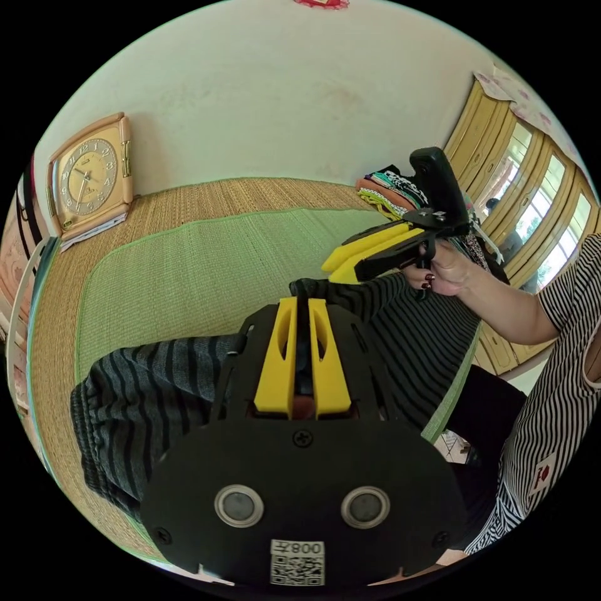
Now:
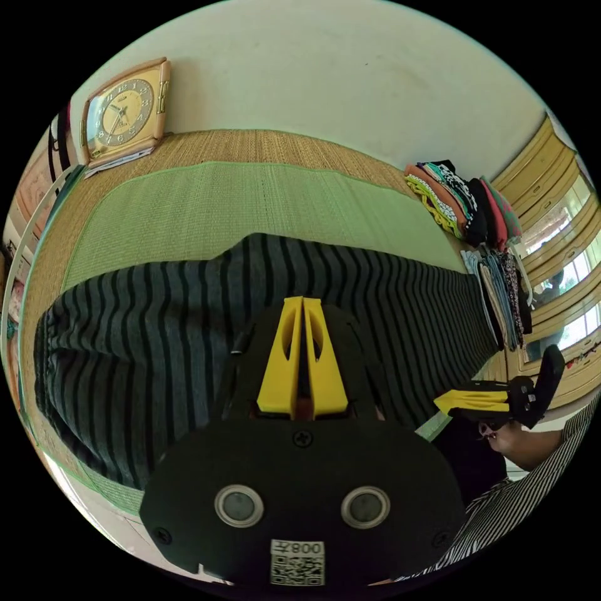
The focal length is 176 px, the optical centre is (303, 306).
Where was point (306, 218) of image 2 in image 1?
[295, 259]
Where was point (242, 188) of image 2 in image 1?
[232, 243]
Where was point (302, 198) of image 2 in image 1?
[285, 242]
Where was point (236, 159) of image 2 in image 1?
[213, 215]
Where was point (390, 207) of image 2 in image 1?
[355, 227]
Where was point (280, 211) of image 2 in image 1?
[272, 258]
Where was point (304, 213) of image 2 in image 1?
[292, 256]
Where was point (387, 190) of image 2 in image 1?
[348, 210]
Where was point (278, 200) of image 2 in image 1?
[267, 249]
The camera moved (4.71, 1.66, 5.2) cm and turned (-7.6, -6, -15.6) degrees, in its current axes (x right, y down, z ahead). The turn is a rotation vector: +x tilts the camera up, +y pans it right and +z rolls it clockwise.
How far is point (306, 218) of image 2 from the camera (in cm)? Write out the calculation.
Match in image 1: (295, 259)
Lens distortion: too large to triangulate
Estimated depth ≈ 29.1 cm
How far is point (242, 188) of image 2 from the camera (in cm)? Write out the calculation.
Match in image 1: (232, 243)
Lens distortion: too large to triangulate
Estimated depth ≈ 27.7 cm
